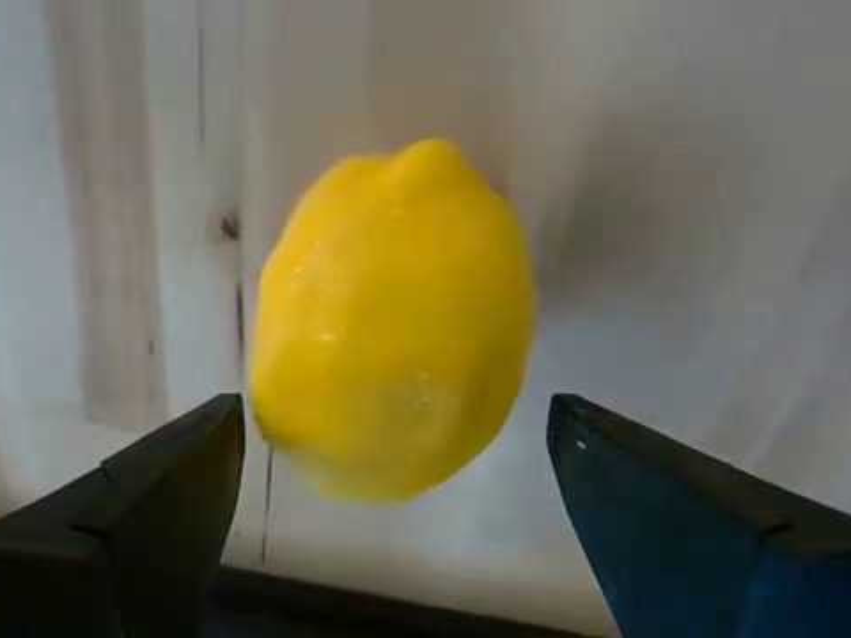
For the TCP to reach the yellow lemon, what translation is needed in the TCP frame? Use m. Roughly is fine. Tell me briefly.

I'd say 0.00 metres to the left, 0.03 metres up and 0.02 metres back.

